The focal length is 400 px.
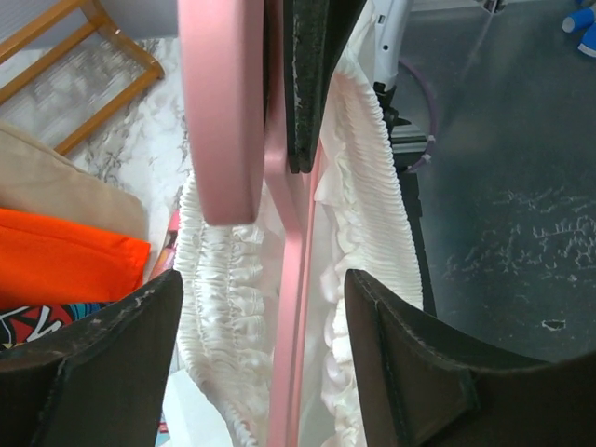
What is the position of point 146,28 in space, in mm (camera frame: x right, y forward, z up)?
(-266, 698, 343)

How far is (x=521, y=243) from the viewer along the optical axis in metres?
0.523

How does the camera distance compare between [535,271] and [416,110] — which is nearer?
[535,271]

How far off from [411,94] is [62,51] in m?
0.588

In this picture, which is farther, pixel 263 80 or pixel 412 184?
pixel 412 184

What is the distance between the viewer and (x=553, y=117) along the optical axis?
59.2cm

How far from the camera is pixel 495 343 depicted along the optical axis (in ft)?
1.568

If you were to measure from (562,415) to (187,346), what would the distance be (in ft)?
0.422

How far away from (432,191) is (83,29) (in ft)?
2.102

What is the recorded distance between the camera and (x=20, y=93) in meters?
0.661

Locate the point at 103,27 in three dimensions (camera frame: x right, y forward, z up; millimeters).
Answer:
(-331, 675, 334)

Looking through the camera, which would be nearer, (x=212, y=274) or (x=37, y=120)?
(x=212, y=274)

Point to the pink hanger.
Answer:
(291,307)

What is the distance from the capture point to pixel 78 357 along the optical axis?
71 mm

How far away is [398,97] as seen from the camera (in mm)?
621

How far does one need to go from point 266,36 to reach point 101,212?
43.5cm

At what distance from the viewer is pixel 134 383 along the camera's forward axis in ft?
0.317

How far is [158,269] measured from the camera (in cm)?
50.5
